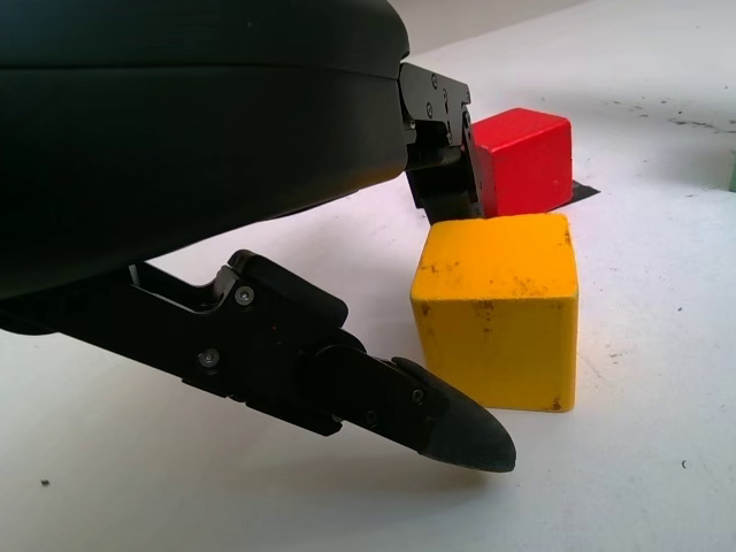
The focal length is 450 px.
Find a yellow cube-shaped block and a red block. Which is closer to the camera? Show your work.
Yellow cube-shaped block: at (495, 290), depth: about 12.4 cm
Red block: at (524, 146), depth: about 21.5 cm
Depths: 12.4 < 21.5
Closer to the camera: yellow cube-shaped block
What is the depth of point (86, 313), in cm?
6.8
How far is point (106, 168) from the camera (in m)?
0.05
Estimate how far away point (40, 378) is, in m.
0.22
